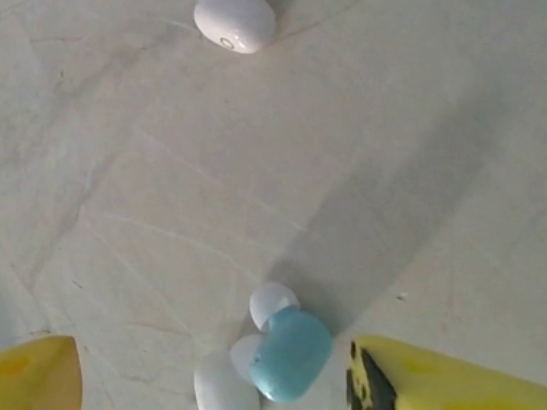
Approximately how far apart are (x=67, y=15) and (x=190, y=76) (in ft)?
0.190

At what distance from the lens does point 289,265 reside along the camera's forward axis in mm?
147

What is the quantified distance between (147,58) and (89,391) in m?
0.109

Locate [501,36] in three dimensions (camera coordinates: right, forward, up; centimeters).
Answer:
(4.7, 12.0, 3.5)

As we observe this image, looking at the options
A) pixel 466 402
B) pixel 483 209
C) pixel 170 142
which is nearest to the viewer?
pixel 466 402

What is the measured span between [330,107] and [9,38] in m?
0.130

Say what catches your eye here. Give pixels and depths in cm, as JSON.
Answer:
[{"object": "earbuds", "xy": [285, 355], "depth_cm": 13.3}]

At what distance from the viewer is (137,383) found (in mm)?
175

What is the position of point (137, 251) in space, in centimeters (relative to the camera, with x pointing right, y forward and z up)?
(-4.2, 17.2, -1.4)

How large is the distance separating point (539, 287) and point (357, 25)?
68mm

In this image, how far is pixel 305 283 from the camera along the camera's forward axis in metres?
0.146

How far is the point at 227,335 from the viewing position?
159mm

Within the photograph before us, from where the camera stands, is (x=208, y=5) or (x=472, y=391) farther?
(x=208, y=5)

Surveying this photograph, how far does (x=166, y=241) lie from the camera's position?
16.6cm

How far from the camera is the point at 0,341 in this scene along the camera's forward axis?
0.208m

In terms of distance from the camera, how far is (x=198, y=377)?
15.3cm

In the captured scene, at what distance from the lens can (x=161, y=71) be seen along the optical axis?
0.163 meters

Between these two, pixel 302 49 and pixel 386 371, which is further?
pixel 302 49
